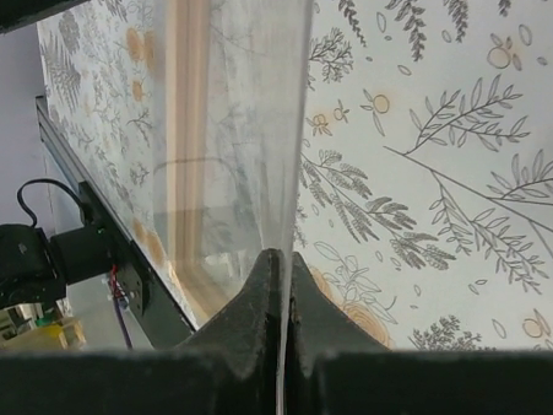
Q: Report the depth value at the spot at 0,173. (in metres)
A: 0.798
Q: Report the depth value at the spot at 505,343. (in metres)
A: 0.189
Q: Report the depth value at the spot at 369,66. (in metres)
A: 0.207
